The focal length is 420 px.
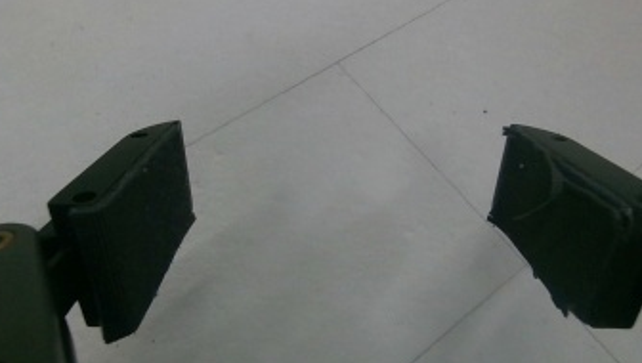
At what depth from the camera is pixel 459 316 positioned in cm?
11.3

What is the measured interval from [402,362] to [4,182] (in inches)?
5.02

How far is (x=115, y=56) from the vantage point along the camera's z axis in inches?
5.82

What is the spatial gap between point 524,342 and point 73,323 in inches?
4.69

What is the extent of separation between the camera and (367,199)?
128 mm

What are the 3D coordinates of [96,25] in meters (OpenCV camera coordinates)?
(-0.085, -0.059, 0.154)

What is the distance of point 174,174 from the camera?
0.305 ft

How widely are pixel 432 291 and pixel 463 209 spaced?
0.03 metres

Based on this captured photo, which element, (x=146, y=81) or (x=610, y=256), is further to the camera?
(x=146, y=81)

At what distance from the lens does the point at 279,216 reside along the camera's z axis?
4.88 inches

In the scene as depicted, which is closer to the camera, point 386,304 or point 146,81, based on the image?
point 386,304

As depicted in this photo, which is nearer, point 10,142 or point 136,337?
point 136,337

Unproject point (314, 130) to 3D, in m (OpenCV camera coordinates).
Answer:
(-0.002, -0.017, 0.138)

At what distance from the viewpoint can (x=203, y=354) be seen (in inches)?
4.15

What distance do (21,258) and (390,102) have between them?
11.5 cm

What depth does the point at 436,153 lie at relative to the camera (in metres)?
0.14

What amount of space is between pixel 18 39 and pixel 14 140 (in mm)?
45

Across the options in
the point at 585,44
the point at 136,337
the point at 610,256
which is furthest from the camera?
the point at 585,44

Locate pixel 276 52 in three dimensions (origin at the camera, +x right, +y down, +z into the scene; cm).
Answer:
(-1.7, -4.7, 15.2)

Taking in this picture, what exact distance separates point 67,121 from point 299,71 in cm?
7.9

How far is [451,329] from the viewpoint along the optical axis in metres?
0.11

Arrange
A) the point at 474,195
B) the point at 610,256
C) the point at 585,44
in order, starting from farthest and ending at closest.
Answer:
the point at 585,44, the point at 474,195, the point at 610,256

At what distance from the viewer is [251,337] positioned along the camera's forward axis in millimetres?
108
